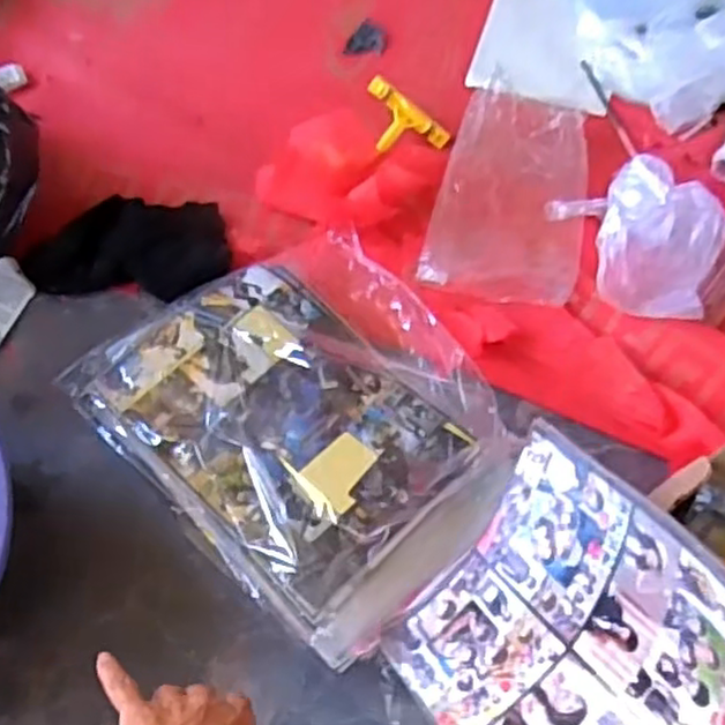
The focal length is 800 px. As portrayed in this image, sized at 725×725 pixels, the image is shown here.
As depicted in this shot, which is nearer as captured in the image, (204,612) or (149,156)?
(204,612)

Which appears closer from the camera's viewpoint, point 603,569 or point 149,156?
point 603,569

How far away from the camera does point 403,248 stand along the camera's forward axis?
29.69 inches

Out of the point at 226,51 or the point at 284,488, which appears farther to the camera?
the point at 226,51

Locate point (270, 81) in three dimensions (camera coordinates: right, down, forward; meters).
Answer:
(-0.100, -0.285, 0.877)

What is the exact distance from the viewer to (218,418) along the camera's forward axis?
0.603 m

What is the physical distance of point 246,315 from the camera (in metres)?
0.665

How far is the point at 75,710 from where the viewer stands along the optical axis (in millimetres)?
505

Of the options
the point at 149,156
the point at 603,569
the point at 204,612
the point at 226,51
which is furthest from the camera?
the point at 226,51

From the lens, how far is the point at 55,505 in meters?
0.607

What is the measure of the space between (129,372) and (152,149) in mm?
278

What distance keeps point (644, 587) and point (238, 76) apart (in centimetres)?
67.2

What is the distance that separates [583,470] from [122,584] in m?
0.336

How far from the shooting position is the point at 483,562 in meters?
0.528

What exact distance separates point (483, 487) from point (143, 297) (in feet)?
1.090

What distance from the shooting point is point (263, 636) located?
55.1 centimetres

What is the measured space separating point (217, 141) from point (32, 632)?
510 mm

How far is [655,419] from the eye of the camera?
642mm

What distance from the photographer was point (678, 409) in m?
0.651

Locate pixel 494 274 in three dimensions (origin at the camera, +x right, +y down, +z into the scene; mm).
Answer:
(109, -71, 737)

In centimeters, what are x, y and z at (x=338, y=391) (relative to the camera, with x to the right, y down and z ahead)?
(-2.1, 2.5, 64.9)

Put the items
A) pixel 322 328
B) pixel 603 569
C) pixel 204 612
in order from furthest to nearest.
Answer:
1. pixel 322 328
2. pixel 204 612
3. pixel 603 569

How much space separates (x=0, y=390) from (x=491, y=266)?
17.12 inches
